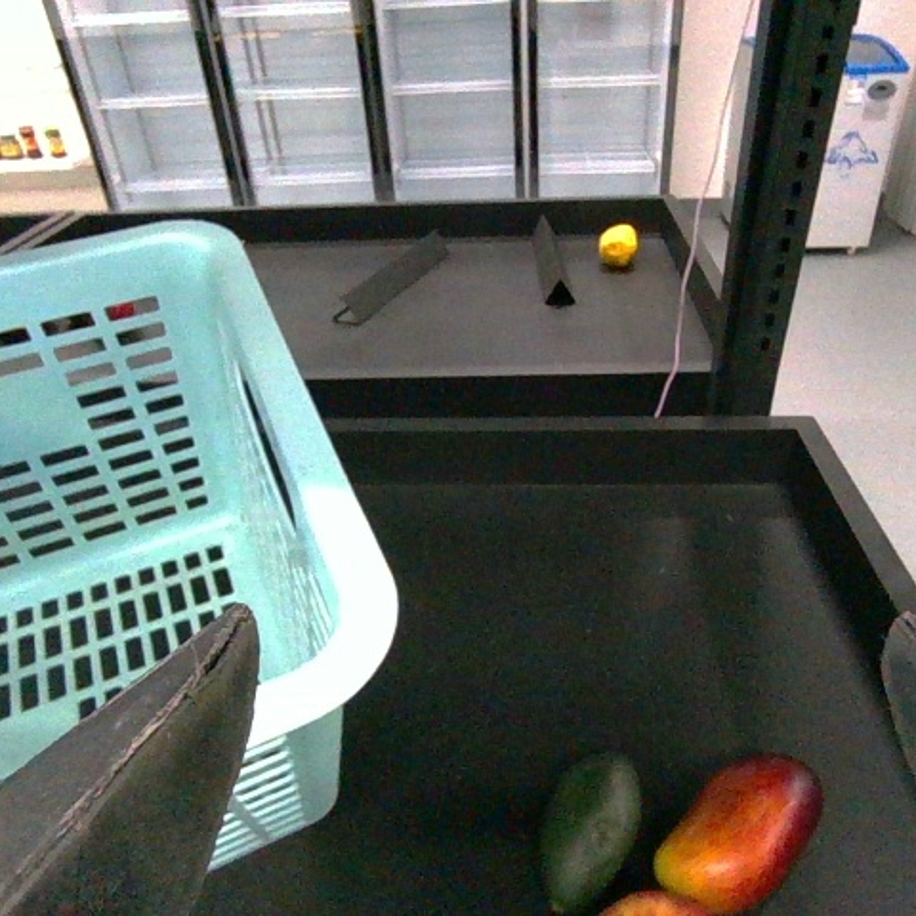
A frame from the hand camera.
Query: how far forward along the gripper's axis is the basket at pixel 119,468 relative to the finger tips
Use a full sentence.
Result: Looking down the gripper's axis, the fingertips are behind the basket at pixel 119,468 by 29.4 cm.
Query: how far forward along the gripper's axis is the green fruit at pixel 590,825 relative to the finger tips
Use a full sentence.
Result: Looking down the gripper's axis, the fingertips are behind the green fruit at pixel 590,825 by 20.6 cm.
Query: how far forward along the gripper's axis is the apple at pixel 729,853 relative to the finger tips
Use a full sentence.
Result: Looking down the gripper's axis, the fingertips are behind the apple at pixel 729,853 by 18.7 cm.
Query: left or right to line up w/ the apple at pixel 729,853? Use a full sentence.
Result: The side of the gripper that the apple at pixel 729,853 is on is the right.
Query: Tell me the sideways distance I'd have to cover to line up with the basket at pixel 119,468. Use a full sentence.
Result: Seen from the wrist camera, the basket at pixel 119,468 is offset from the fingertips by 22.9 cm to the left.
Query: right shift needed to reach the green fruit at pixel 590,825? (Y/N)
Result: Y
